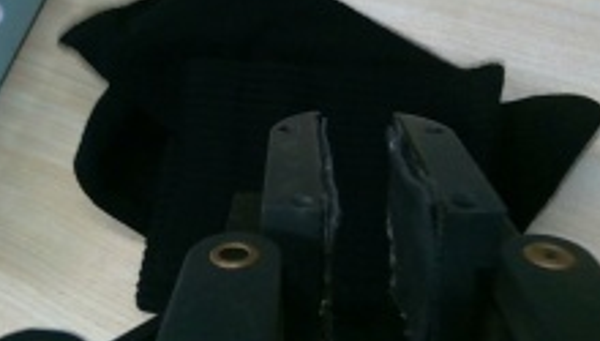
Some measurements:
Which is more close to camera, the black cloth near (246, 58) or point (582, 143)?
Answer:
point (582, 143)
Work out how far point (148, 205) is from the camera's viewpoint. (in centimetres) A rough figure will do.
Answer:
20 centimetres
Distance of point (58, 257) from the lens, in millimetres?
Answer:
219 millimetres
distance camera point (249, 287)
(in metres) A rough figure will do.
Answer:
0.07 metres
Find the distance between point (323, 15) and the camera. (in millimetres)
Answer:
205 millimetres
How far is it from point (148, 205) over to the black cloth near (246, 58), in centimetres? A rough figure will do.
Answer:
6 centimetres
